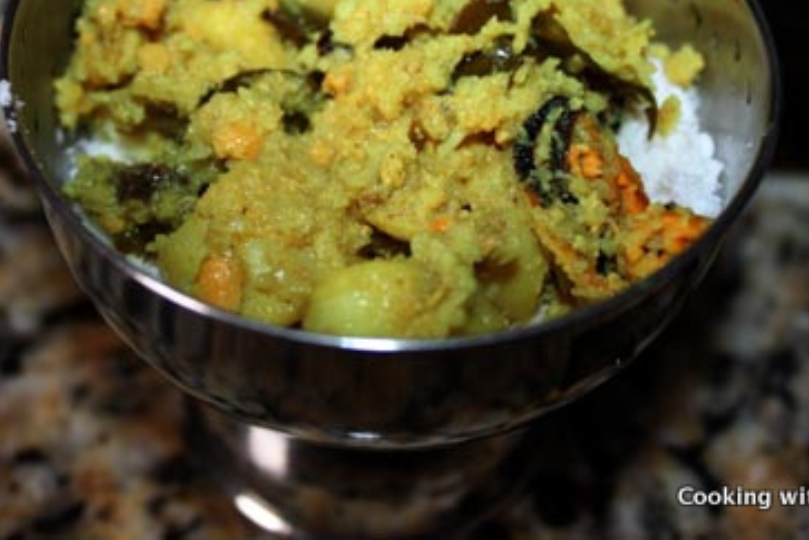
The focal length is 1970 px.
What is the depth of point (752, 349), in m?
0.327
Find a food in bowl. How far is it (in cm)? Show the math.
Position in the image: (377, 123)
Endpoints: (70, 70), (716, 177)
Apparent size = √((716 − 70)² + (177 − 70)²) = 655 px
Physical size ≈ 9.2 cm
Depth = focal length × physical size ÷ apparent size = 1970 × 9.2 ÷ 655 = 27.7 cm
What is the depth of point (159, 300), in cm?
24.9
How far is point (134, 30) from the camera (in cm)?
28.9
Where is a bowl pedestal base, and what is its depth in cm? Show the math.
Position in the image: (359, 483)
Endpoints: (199, 456), (520, 487)
Apparent size = √((520 − 199)² + (487 − 456)²) = 322 px
Physical size ≈ 5.0 cm
Depth = focal length × physical size ÷ apparent size = 1970 × 5.0 ÷ 322 = 30.6 cm
